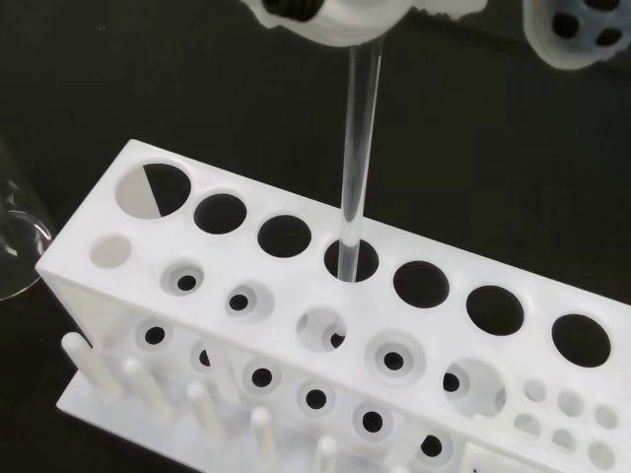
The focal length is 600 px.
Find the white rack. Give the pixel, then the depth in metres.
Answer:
(473, 280), 0.235 metres

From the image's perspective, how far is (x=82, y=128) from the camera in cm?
38.8

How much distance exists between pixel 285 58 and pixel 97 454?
28.1 cm

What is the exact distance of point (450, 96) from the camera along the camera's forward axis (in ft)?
1.337

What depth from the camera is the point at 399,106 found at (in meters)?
0.402

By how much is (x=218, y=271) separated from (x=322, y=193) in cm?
14.1

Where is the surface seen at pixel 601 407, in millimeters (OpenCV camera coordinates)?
(99, 59, 212)

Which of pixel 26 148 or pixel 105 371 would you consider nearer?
pixel 105 371

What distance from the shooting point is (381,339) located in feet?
0.745

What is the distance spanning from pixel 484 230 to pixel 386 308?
0.145 metres

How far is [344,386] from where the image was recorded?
215mm

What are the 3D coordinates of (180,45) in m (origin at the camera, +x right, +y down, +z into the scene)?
(-0.098, -0.137, 0.431)

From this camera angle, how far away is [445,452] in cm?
28.0

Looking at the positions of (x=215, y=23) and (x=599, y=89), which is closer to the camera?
(x=599, y=89)

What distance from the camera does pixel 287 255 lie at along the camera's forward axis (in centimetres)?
34.2

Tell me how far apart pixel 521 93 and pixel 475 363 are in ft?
0.817

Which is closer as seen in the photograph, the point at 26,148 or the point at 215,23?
the point at 26,148

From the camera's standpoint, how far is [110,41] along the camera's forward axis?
0.432m
